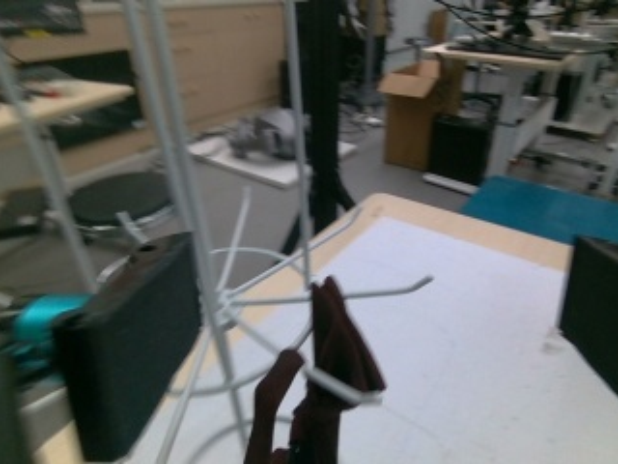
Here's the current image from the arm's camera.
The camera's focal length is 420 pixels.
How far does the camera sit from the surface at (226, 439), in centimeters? about 37.0 cm
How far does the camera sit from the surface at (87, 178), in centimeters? about 246.9 cm
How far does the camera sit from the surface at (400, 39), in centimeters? about 372.7 cm
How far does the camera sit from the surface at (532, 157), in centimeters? about 241.6 cm
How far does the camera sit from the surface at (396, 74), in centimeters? about 215.6 cm
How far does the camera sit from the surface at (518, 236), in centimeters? about 65.3 cm
